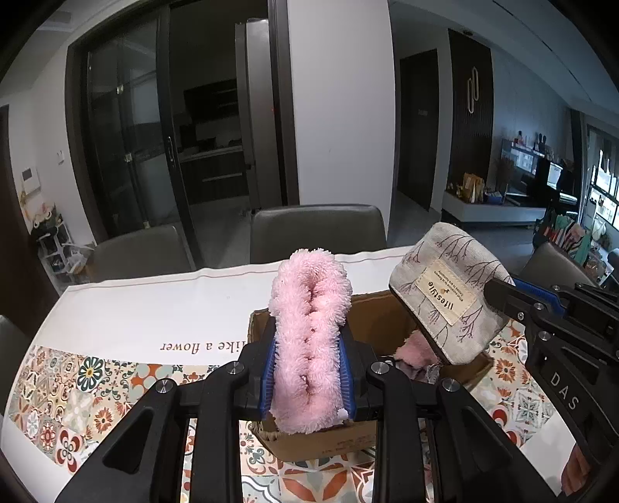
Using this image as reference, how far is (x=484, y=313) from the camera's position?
4.96 inches

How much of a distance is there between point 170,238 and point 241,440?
0.55m

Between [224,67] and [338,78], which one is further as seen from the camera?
[224,67]

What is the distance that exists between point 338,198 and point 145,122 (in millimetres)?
1332

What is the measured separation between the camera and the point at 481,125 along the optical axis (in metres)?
1.76

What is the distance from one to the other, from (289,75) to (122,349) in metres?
1.33

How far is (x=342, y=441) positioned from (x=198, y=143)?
12.259ft

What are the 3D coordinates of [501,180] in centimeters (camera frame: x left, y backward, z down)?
(-226.8, -195.4, -96.8)

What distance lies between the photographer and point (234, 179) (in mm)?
3036

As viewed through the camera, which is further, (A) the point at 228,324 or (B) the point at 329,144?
(B) the point at 329,144

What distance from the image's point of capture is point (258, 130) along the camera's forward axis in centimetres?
126.5

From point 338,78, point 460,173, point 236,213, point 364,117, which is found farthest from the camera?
point 236,213

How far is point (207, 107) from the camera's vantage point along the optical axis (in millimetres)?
2584

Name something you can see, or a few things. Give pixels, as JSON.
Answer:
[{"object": "fluffy pink plush band", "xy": [310, 329]}]

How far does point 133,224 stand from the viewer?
54.93 inches

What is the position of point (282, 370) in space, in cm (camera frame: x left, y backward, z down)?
(0.9, -8.5, 4.1)

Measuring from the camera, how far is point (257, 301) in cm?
49.0

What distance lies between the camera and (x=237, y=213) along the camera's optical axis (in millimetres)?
2756
